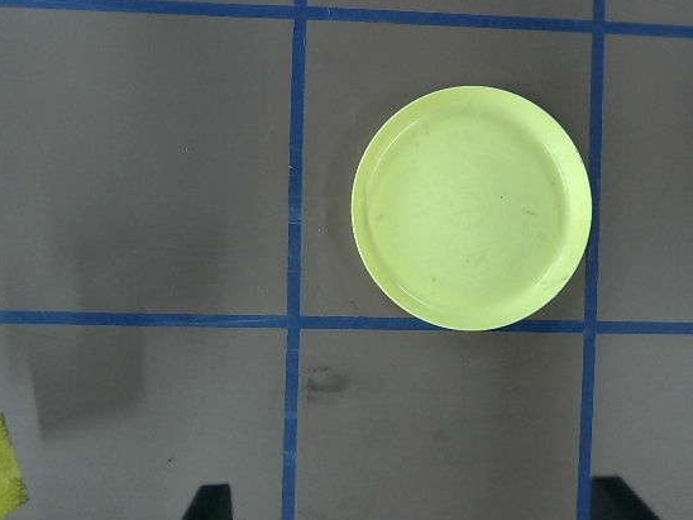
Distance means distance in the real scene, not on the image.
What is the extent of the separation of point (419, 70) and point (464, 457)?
307 mm

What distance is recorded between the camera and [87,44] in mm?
448

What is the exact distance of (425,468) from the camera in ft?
1.506

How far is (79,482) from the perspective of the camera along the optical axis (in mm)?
451

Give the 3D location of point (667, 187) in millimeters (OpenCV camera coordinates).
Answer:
(257, -58, 463)

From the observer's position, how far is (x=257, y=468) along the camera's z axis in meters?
0.455

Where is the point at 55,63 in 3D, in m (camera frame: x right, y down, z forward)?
(-0.218, -0.147, 0.448)

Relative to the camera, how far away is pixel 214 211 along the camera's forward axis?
0.452 metres

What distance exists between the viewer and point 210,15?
451mm

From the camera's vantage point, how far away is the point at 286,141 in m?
0.453

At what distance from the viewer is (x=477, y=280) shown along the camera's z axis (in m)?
0.454

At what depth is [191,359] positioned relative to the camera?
45.3cm

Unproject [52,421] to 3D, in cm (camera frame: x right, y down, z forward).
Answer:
(-22.5, 12.4, 45.0)

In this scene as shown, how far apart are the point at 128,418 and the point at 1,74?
0.903 feet

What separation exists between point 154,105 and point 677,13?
16.39 inches

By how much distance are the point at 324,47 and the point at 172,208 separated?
16.9 centimetres

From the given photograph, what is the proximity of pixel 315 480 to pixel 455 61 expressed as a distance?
13.60 inches

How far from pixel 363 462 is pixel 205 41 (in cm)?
34.7
